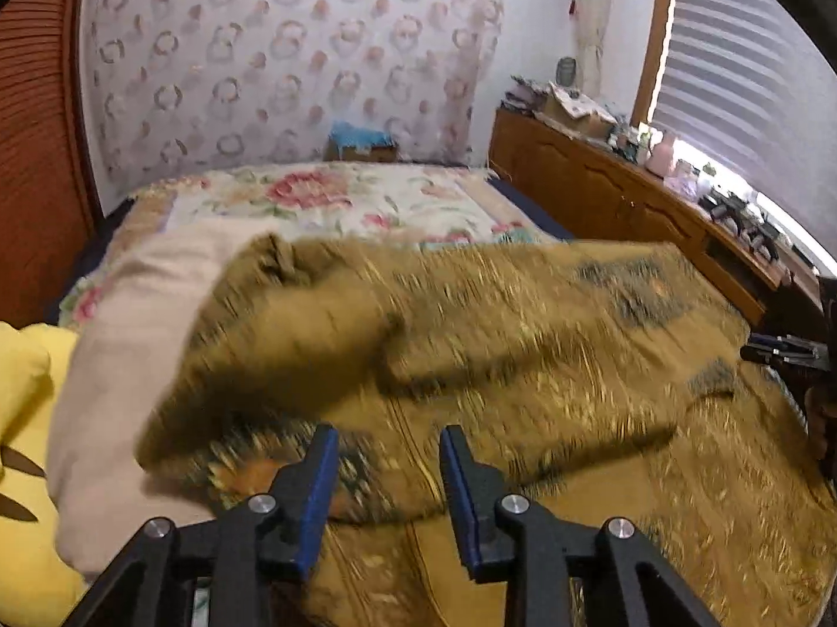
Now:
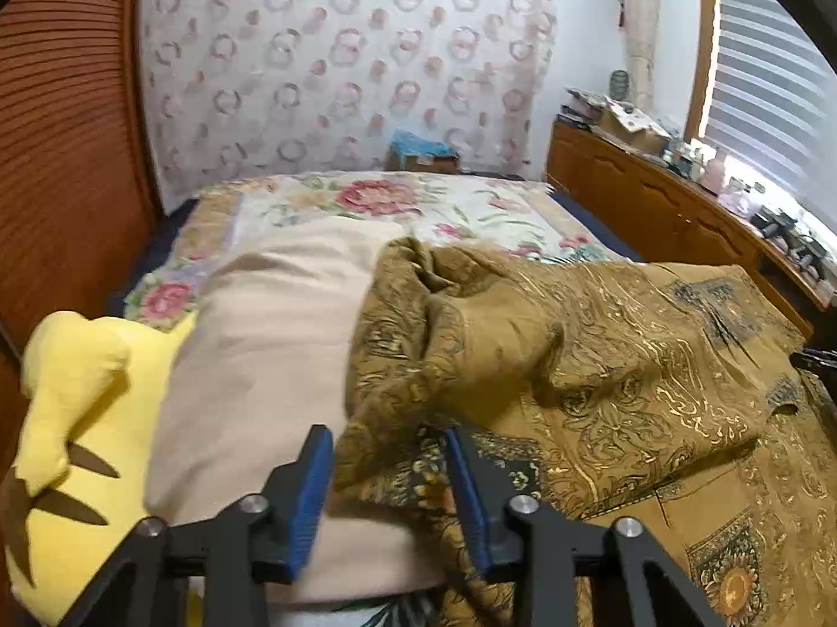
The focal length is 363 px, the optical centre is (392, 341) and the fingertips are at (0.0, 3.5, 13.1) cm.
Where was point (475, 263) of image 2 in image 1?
[328, 253]
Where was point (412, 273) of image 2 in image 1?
[256, 268]
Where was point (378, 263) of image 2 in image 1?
[230, 260]
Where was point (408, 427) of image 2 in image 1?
[212, 416]
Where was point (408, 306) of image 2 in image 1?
[242, 301]
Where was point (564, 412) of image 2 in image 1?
[414, 402]
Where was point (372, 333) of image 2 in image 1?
[201, 330]
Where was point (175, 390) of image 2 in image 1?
[64, 393]
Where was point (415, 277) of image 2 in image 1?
[258, 272]
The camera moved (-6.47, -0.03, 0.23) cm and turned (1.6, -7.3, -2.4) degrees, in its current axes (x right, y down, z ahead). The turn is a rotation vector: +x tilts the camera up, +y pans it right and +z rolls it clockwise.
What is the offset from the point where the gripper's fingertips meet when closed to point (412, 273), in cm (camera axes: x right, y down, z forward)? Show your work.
In image 1: (256, 268)
Lens distortion: too large to triangulate
Estimated depth ≈ 20.9 cm
Right of the camera = (x - centre x) × depth / focal length = (412 - 392) × 20.9 / 363 = 1.2 cm
Down from the camera = (y - centre y) × depth / focal length = (273 - 341) × 20.9 / 363 = -3.9 cm
Offset = (right, down, depth) - fingertips = (1.2, -3.9, 20.9) - (0.0, 3.5, 13.1) = (1.2, -7.4, 7.8) cm
Between the fingers? no
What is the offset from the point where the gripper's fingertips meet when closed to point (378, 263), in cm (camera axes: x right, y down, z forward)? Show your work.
In image 1: (230, 260)
Lens distortion: too large to triangulate
Estimated depth ≈ 21.9 cm
Right of the camera = (x - centre x) × depth / focal length = (378 - 392) × 21.9 / 363 = -0.8 cm
Down from the camera = (y - centre y) × depth / focal length = (263 - 341) × 21.9 / 363 = -4.7 cm
Offset = (right, down, depth) - fingertips = (-0.8, -4.7, 21.9) - (0.0, 3.5, 13.1) = (-0.8, -8.2, 8.8) cm
Between the fingers? no
